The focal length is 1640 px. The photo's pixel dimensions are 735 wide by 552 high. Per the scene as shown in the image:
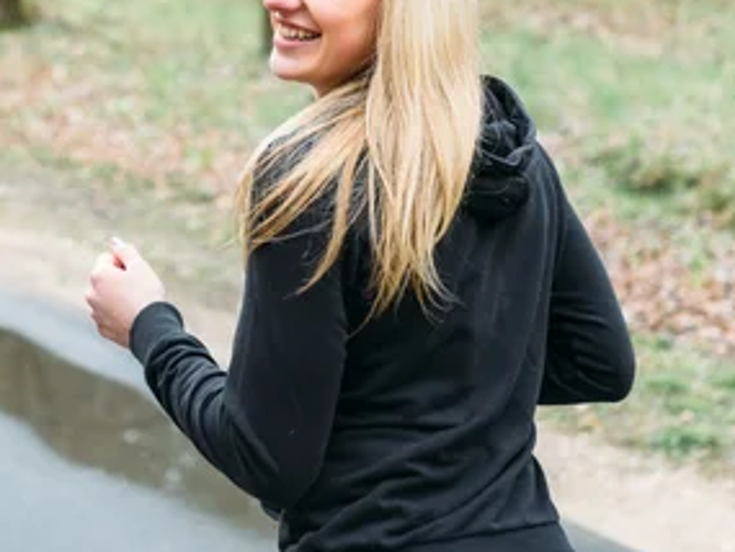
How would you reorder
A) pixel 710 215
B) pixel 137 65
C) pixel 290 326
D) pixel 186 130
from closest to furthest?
pixel 290 326 < pixel 710 215 < pixel 186 130 < pixel 137 65

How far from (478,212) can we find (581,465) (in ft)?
15.5

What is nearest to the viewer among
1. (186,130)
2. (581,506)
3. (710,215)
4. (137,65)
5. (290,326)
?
(290,326)

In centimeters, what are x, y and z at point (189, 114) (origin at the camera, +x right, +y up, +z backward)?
(-159, 144, -1457)

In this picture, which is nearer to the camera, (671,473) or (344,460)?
(344,460)

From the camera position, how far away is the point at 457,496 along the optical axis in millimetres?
2103

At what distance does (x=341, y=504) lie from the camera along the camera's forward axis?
2106 millimetres

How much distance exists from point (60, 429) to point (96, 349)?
3.84 ft

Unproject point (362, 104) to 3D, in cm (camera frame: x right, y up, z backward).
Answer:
(-1, 22, -210)

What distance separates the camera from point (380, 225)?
2.01m

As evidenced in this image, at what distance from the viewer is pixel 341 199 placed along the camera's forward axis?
200 centimetres

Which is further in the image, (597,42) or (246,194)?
(597,42)

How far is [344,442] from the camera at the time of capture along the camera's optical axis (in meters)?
2.10

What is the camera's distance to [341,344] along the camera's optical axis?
2.03 metres

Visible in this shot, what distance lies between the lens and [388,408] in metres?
2.11

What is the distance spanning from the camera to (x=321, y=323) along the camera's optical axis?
2013 millimetres

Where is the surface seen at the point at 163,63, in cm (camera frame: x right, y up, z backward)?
(-223, 233, -1778)

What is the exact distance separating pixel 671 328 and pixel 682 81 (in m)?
6.76

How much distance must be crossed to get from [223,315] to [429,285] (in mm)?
6789

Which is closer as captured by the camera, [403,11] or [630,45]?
[403,11]

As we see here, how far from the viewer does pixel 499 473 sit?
2.15 metres

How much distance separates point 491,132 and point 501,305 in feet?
0.74

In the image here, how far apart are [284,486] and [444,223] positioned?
1.28ft
